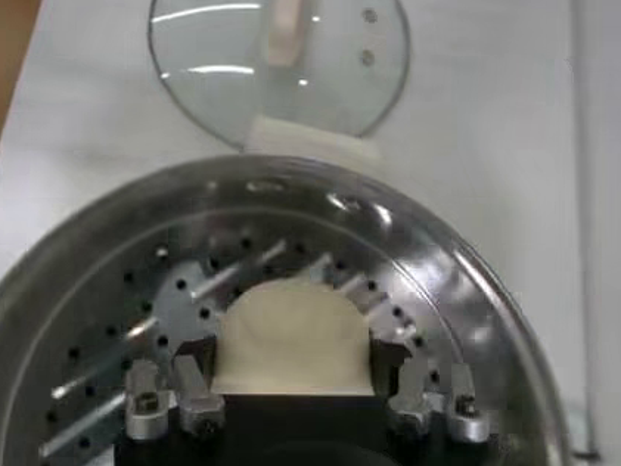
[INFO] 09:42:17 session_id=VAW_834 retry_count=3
1. Check whether the distance from the camera to the point at (24, 378) exceeds 50cm. (yes/no)
no
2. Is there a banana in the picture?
No, there is no banana in the picture.
3. What's the camera depth reading for the baozi located at (289, 341)? (Unit: centimetres) Round it.
about 22cm
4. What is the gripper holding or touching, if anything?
It appears to be holding a smooth, rounded, cream-coloured object that looks like a steamed bun.
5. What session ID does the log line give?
The session ID is VAW_834.
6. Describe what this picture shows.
A gripper with a rounded cream-coloured object between its jaws is above a shiny metal steamer with holes in its base, and a clear glass lid lies on the white surface behind it.
